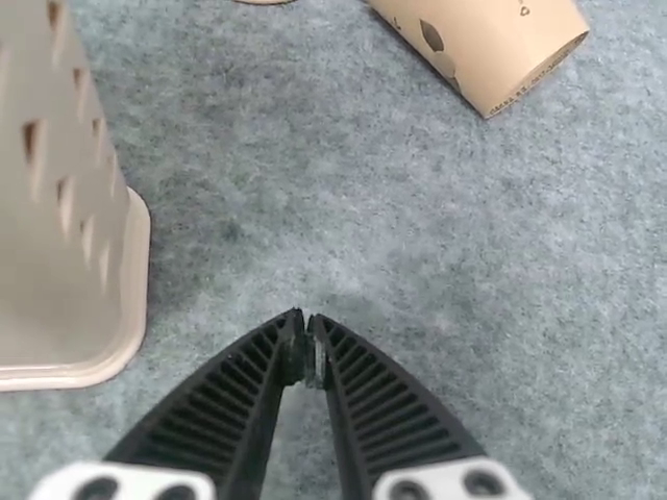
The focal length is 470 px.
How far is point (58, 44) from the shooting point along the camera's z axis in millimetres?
88

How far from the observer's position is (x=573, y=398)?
0.18 m

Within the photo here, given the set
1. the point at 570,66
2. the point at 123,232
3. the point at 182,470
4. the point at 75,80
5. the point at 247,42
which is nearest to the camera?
the point at 182,470

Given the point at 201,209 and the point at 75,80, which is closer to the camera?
the point at 75,80

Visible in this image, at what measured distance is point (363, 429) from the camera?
8.9cm

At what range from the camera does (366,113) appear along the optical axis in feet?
0.71

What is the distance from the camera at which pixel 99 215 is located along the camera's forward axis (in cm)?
12.2

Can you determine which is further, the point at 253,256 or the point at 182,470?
the point at 253,256

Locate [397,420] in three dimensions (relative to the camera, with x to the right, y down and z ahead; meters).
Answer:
(0.013, 0.034, 0.091)

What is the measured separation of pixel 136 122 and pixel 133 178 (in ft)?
0.09

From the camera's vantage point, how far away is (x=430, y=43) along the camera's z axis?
0.691 feet

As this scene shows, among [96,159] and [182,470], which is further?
[96,159]

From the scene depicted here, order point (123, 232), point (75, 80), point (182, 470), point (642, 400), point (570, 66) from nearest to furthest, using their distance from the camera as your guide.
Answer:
1. point (182, 470)
2. point (75, 80)
3. point (123, 232)
4. point (642, 400)
5. point (570, 66)

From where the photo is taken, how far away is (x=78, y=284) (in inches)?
4.38

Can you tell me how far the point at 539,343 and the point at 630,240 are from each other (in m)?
0.07

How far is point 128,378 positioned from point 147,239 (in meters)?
0.05

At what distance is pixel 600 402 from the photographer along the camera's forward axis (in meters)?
0.18

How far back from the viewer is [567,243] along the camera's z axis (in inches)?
8.26

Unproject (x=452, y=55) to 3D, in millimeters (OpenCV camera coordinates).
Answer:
(54, -82, 206)

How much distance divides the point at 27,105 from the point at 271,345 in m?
0.07

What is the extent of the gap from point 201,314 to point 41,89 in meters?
0.10

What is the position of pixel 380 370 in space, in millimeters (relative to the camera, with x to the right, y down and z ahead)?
(12, 28, 108)

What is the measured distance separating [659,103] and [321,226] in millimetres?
210
